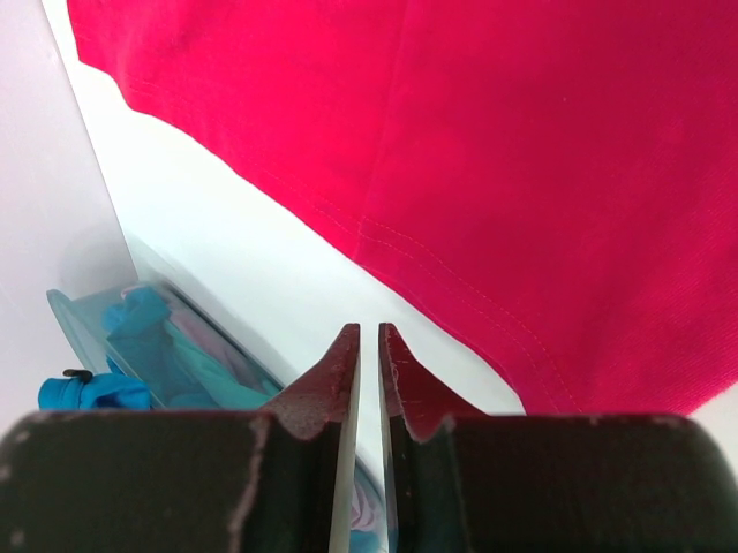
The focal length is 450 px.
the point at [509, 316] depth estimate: 14.4cm
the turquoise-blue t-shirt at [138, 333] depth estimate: 33.6cm
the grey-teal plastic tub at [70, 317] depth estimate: 39.1cm
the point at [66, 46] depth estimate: 29.4cm
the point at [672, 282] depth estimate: 10.6cm
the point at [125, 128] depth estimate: 29.4cm
